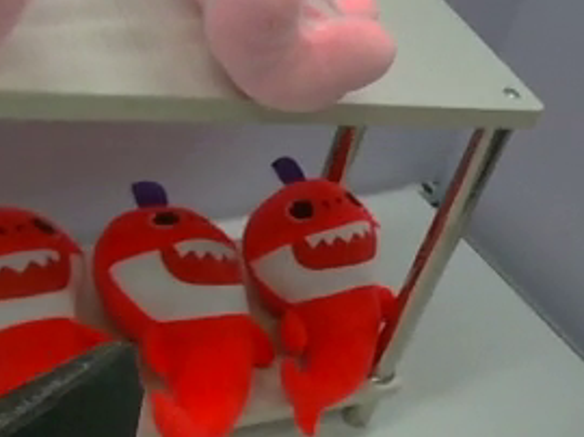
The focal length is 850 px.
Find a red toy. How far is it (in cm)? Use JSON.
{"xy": [308, 239], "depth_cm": 68.4}
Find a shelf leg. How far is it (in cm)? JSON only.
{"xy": [487, 143], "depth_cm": 57.5}
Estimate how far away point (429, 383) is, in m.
0.835
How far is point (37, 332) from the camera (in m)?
0.552
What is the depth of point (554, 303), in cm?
102.8
